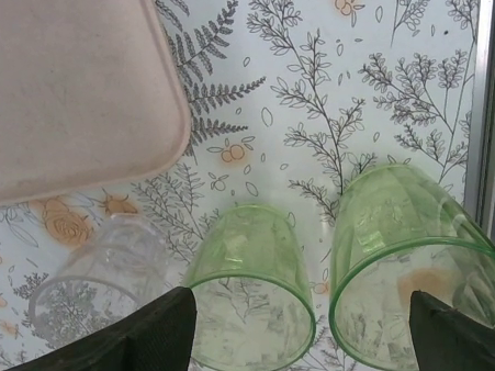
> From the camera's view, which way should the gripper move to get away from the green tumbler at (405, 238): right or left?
Left.
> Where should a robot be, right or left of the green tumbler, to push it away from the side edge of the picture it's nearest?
Right.
